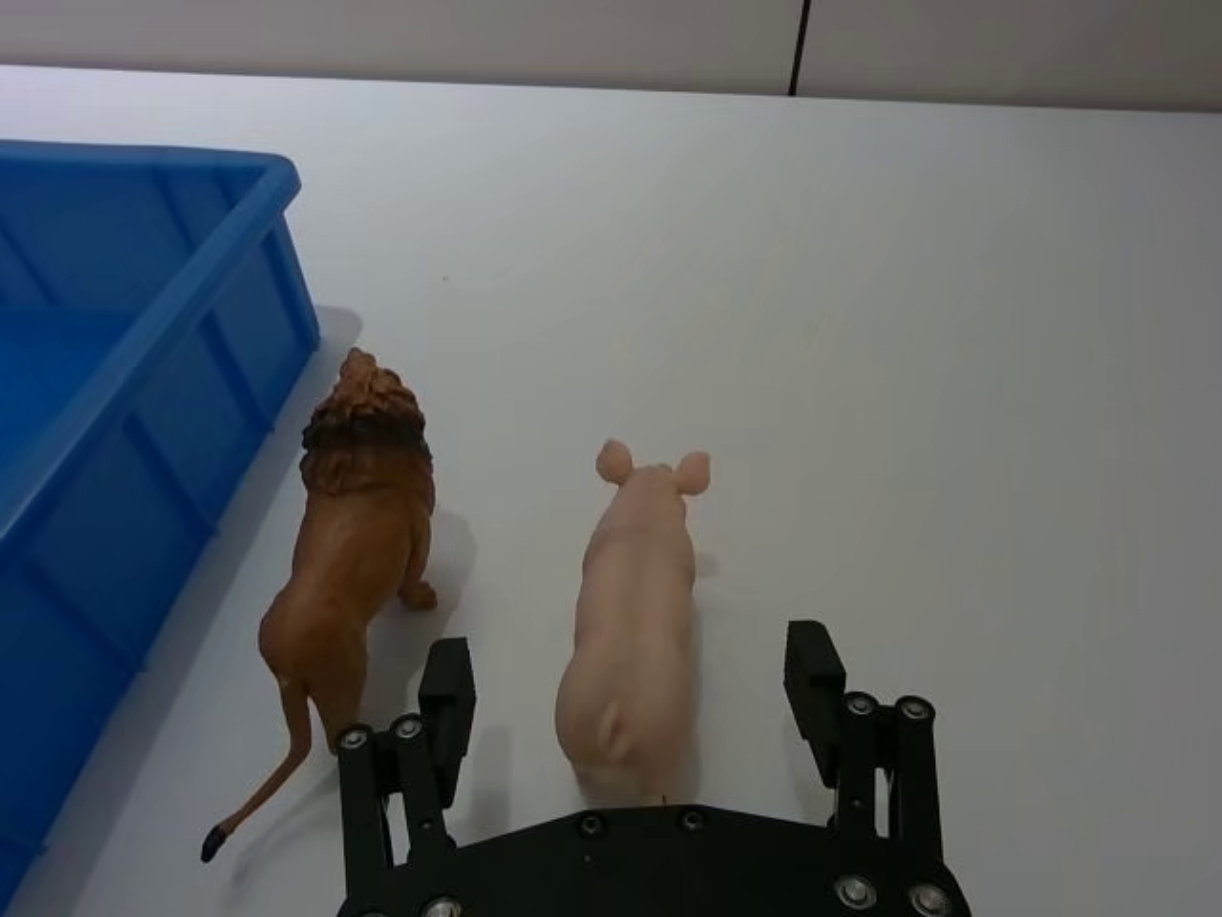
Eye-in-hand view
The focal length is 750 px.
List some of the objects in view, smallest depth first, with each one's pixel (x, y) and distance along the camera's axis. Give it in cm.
pink pig figurine: [625, 713], 16.0 cm
brown lion figurine: [365, 467], 18.5 cm
blue plastic bin: [157, 316], 20.6 cm

